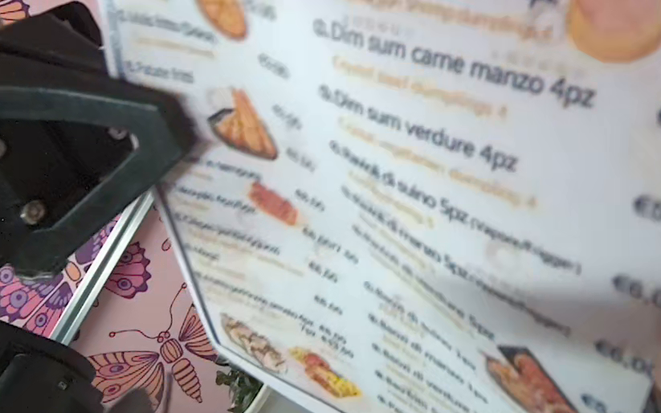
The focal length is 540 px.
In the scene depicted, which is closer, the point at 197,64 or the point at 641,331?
the point at 641,331

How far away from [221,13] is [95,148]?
0.086 metres

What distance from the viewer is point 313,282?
0.155 m

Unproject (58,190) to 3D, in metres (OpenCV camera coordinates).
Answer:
(-0.083, -0.006, 0.179)

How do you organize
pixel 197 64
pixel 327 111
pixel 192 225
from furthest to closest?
pixel 192 225 > pixel 197 64 > pixel 327 111

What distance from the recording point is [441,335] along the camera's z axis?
127 mm

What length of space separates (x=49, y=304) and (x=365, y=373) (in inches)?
33.84

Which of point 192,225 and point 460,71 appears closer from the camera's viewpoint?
point 460,71

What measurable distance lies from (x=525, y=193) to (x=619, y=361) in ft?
0.105

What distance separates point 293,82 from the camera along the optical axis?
0.364 ft

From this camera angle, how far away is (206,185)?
158mm

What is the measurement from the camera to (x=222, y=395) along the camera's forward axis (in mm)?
965

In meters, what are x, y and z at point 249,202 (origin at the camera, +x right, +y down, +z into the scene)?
(-0.021, -0.002, 0.151)

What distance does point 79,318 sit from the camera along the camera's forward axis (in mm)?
893

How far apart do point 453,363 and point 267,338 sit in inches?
2.99

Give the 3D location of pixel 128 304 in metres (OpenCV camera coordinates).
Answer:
(-0.307, 0.132, 0.915)

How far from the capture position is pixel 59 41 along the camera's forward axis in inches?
6.60

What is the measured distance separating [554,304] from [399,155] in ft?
0.119

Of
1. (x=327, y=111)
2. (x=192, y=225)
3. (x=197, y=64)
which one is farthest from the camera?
(x=192, y=225)

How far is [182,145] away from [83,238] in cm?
5.1

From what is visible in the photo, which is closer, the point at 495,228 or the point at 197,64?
the point at 495,228

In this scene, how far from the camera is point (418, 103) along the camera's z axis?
0.089 m

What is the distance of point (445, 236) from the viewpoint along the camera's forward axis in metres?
0.105
